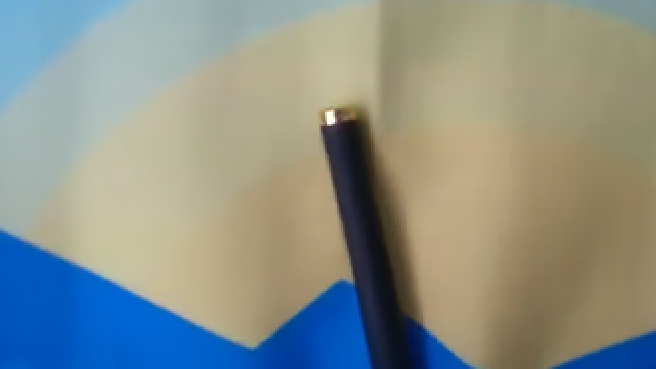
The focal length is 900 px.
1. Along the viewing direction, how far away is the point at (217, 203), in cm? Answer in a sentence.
The distance from the camera to the point at (217, 203) comes out to 24.7 centimetres.
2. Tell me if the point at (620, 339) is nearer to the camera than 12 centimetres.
no
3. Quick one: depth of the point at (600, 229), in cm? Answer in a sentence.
In camera coordinates, the point at (600, 229) has a depth of 24.3 centimetres.
